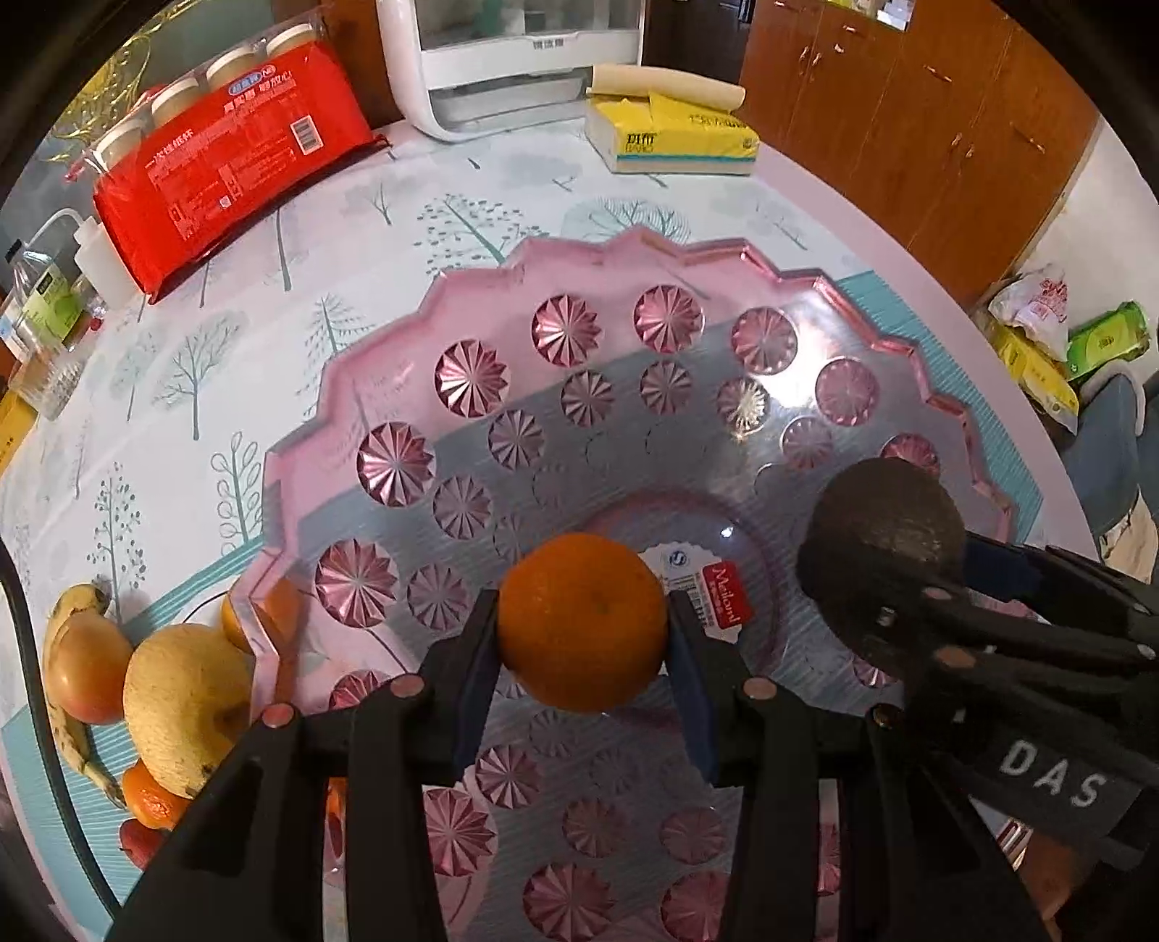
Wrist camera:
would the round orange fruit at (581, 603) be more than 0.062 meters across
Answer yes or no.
No
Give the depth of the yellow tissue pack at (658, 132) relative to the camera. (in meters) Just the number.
0.264
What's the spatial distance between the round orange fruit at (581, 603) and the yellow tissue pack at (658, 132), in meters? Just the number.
0.357
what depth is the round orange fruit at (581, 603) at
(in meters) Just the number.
0.096
